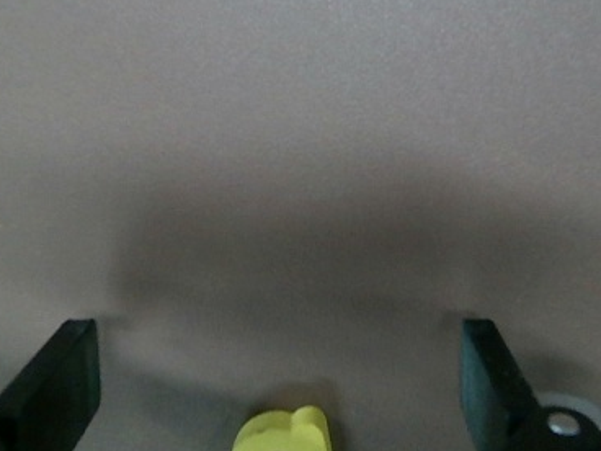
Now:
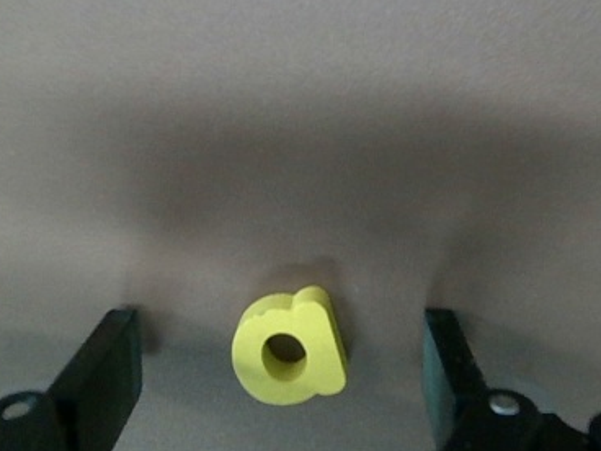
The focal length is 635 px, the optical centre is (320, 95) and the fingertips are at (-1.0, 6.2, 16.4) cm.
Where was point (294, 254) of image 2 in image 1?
[294, 370]
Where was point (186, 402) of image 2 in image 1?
out of view
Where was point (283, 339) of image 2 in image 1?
out of view
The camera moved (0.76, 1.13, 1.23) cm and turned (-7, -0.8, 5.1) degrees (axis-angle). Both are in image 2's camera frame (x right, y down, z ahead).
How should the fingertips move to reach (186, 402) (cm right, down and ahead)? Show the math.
Same point in image 1: out of view, so can't triangulate
Depth ≈ 15.6 cm
Right of the camera = (x - centre x) * depth / focal length = (186 - 320) * 15.6 / 635 = -3.3 cm
Down from the camera = (y - centre y) * depth / focal length = (402 - 95) * 15.6 / 635 = 7.5 cm
From the fingertips = (right, down, depth) - fingertips = (-3.3, 7.5, 15.6) - (-1.0, 6.2, 16.4) = (-2.3, 1.3, -0.8) cm
Between the fingers? maybe
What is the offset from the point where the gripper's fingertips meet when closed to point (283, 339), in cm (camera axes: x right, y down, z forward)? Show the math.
Same point in image 1: out of view, so can't triangulate
Depth ≈ 15.4 cm
Right of the camera = (x - centre x) * depth / focal length = (283 - 320) * 15.4 / 635 = -0.9 cm
Down from the camera = (y - centre y) * depth / focal length = (339 - 95) * 15.4 / 635 = 5.9 cm
From the fingertips = (right, down, depth) - fingertips = (-0.9, 5.9, 15.4) - (-1.0, 6.2, 16.4) = (0.1, -0.3, -1.0) cm
Between the fingers? yes
